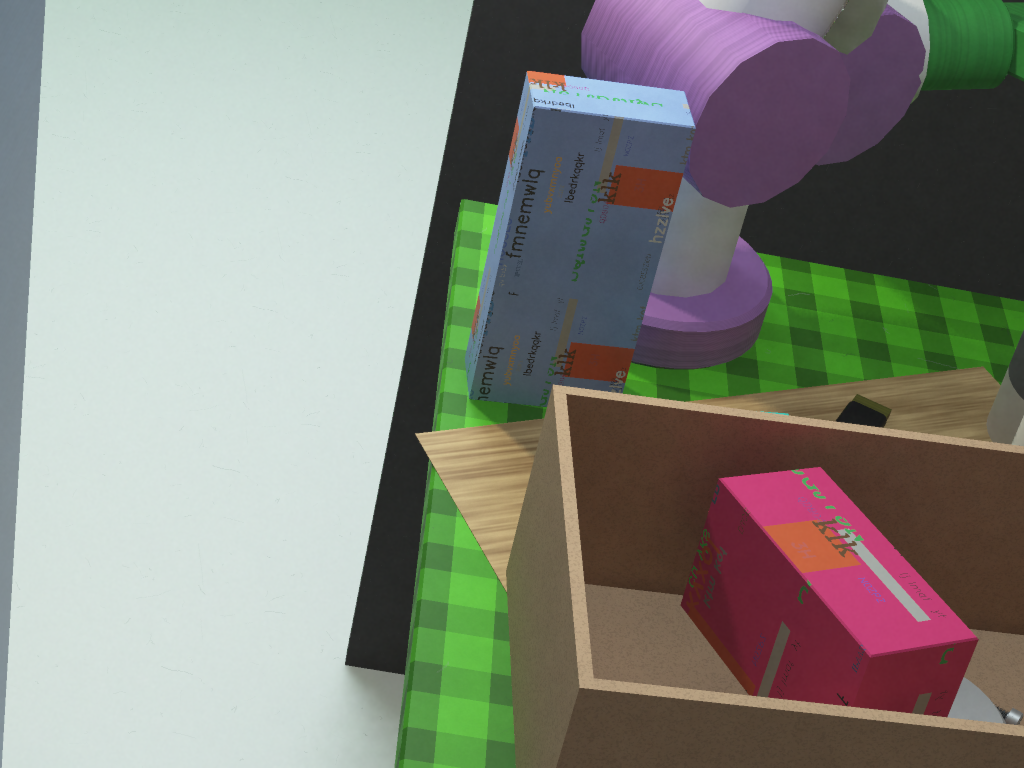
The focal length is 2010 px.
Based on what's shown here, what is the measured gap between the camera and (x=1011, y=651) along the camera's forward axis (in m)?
1.042

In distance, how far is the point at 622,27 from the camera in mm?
1135

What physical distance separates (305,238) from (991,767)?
5.449ft

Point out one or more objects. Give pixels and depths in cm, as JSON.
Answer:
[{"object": "box", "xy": [576, 236], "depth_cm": 107.2}]

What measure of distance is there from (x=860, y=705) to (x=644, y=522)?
17.9 cm

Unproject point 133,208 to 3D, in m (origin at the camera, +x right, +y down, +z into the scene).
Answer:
(-0.448, -0.208, 2.376)

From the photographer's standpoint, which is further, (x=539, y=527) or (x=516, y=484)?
(x=516, y=484)

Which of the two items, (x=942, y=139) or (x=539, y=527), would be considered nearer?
(x=539, y=527)

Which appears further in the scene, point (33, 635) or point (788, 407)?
point (33, 635)

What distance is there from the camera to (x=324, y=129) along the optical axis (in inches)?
102.70

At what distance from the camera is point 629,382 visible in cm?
117.7

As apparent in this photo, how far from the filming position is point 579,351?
1118 millimetres

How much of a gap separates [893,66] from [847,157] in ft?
0.218

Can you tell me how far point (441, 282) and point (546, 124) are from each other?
568 millimetres

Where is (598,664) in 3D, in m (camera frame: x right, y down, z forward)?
(0.042, 0.136, 0.976)

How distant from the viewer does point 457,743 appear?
921 mm

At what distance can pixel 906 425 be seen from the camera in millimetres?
1194

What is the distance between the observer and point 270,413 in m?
2.114
